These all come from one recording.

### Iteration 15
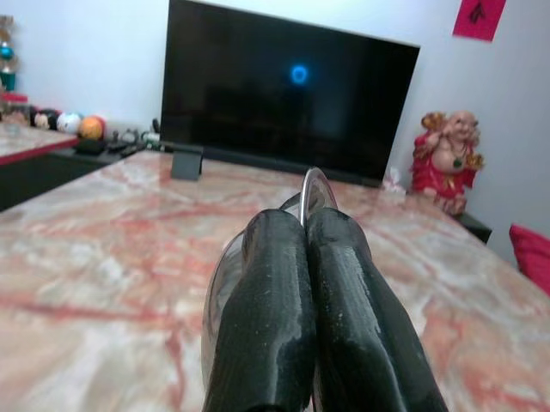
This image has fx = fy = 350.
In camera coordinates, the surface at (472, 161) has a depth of 59.8 inches.
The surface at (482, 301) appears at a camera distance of 20.3 inches.
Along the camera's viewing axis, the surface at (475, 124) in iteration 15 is 59.2 inches out.

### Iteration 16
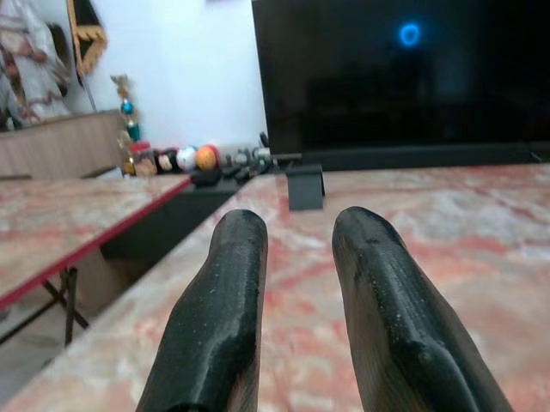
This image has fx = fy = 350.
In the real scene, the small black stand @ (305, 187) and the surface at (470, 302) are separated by 13.9 inches, point to point.
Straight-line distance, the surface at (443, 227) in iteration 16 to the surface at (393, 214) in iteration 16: 3.4 inches.
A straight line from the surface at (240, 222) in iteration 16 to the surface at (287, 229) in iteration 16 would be 19.6 inches long.
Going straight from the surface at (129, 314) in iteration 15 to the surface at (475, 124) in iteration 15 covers 62.8 inches.
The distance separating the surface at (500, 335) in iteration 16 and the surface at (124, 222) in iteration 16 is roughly 27.4 inches.
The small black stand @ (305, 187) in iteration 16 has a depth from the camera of 25.7 inches.
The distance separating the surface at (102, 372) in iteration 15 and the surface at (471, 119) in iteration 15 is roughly 64.0 inches.
